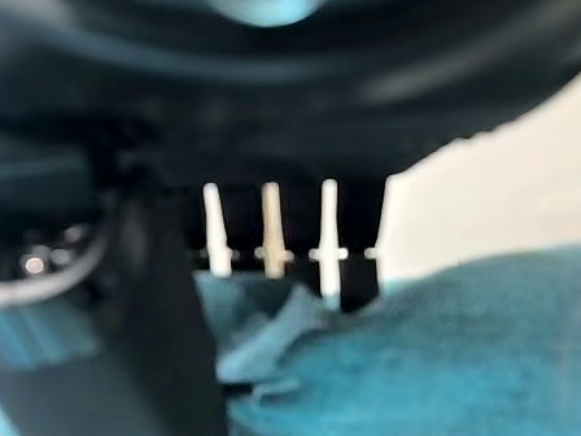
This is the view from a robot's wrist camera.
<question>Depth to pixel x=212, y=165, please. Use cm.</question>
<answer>The depth is 7.3 centimetres.</answer>
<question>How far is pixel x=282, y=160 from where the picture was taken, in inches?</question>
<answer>Maybe 2.8 inches.</answer>
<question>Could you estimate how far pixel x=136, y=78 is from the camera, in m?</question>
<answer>It's roughly 0.053 metres from the lens.</answer>
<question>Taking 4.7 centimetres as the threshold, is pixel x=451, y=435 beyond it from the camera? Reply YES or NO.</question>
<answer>YES</answer>
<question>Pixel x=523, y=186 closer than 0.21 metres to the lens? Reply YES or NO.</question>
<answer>NO</answer>
